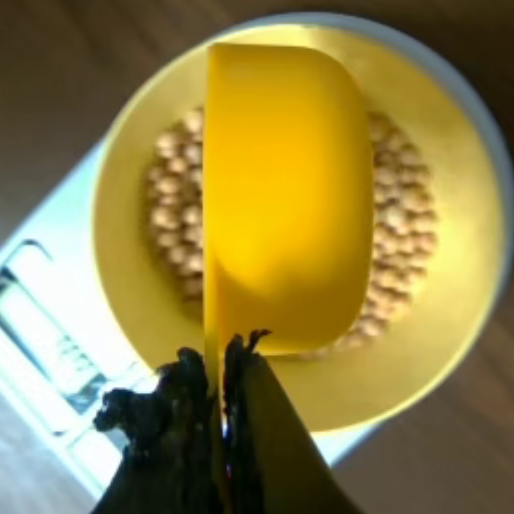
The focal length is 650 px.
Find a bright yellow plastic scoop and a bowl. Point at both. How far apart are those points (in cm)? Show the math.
Bright yellow plastic scoop: at (290, 149), depth ~ 11.3 cm
Bowl: at (352, 386), depth ~ 20.1 cm
Gap across the image ~ 7.6 cm
Depth gap = 20.1 - 11.3 = 8.8 cm
Straight-line distance = sqrt(gap across the image**2 + depth gap**2) = sqrt(7.6**2 + 8.8**2) = 11.6 cm
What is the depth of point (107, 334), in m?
0.264
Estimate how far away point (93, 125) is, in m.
0.287
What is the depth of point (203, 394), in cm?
8.6
